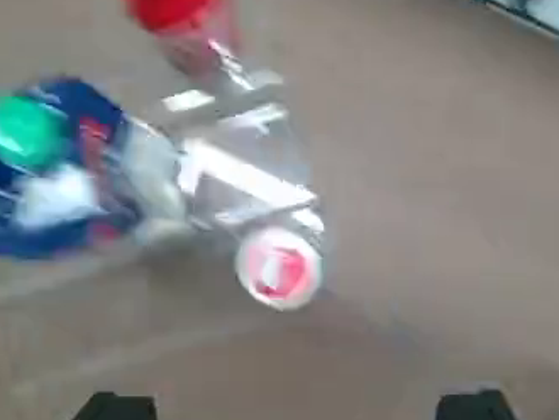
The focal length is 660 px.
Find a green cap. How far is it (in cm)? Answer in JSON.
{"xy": [22, 127], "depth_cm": 29.7}
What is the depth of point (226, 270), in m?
0.584
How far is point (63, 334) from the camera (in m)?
0.573
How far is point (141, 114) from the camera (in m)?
0.583
